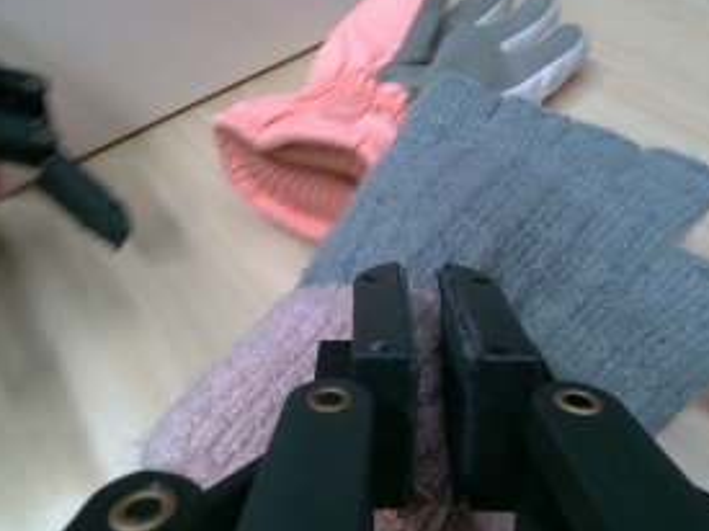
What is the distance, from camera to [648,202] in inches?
4.56

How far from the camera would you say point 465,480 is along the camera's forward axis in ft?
0.250

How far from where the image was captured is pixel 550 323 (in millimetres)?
109

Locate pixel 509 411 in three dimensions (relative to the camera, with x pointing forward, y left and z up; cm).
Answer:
(7.3, -2.0, -1.9)

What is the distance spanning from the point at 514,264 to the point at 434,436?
0.152ft

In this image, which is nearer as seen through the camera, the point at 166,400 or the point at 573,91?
the point at 166,400

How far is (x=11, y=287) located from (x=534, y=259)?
0.242 m

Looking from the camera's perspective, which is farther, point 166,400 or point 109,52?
point 109,52

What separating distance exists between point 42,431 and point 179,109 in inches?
7.67

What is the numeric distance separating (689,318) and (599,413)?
0.044 metres

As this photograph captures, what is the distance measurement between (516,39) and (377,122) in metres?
0.122

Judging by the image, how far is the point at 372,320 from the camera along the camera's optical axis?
0.271 ft

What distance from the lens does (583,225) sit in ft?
0.381

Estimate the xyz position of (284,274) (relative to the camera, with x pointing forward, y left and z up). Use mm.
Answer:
(243, 30, -4)

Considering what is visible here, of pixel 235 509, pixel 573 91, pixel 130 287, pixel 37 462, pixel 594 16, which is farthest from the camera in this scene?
pixel 594 16

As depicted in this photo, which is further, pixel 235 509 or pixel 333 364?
pixel 333 364

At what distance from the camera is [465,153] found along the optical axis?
5.51 inches

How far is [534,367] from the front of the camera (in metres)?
0.072

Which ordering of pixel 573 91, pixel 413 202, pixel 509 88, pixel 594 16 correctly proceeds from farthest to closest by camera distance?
pixel 594 16, pixel 573 91, pixel 509 88, pixel 413 202

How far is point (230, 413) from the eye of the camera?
9.6 centimetres

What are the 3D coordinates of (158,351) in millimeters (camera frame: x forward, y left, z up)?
(226, 78, -35)

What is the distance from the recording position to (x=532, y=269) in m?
0.116
